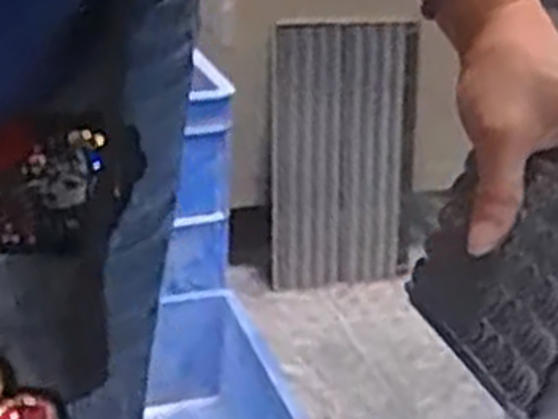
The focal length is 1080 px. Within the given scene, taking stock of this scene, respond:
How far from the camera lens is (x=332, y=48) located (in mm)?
1842

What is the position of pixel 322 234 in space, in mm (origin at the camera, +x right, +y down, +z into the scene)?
(78, 44, 1908)

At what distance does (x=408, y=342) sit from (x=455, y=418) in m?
0.235

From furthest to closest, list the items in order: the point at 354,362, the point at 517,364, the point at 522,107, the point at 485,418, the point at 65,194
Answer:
the point at 354,362 → the point at 485,418 → the point at 65,194 → the point at 522,107 → the point at 517,364

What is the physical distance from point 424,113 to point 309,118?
201mm

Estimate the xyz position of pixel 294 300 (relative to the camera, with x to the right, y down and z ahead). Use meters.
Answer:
(0.027, 0.162, 1.902)

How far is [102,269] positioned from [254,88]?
1322mm

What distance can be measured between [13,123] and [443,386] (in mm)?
1176

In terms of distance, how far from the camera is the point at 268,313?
1868 millimetres

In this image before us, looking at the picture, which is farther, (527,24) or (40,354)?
(40,354)

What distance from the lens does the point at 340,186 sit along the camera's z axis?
1.896 metres

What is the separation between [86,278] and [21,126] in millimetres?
86

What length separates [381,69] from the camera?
1855 mm

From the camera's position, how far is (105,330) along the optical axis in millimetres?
576

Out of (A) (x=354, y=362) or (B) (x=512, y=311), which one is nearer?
(B) (x=512, y=311)

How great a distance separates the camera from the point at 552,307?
0.412 metres

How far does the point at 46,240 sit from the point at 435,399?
44.21 inches

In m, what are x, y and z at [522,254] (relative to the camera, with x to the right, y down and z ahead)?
(0.102, 0.019, 0.448)

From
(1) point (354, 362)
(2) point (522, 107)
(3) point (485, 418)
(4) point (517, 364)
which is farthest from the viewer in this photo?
(1) point (354, 362)

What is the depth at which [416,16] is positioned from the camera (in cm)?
181.0

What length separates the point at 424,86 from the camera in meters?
1.874

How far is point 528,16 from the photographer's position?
19.06 inches

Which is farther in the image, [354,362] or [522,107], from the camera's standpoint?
[354,362]
